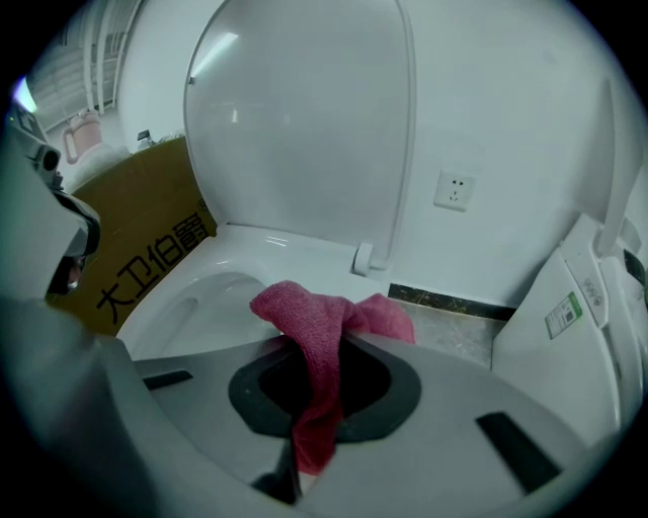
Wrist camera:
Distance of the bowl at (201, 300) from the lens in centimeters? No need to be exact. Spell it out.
Twenty-six centimetres.
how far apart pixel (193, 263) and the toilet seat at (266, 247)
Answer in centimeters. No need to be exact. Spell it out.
Sixteen centimetres.
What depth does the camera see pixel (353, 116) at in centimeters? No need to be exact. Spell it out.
Ten centimetres.
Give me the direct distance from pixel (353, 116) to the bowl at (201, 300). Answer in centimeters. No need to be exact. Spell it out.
Thirty-nine centimetres.
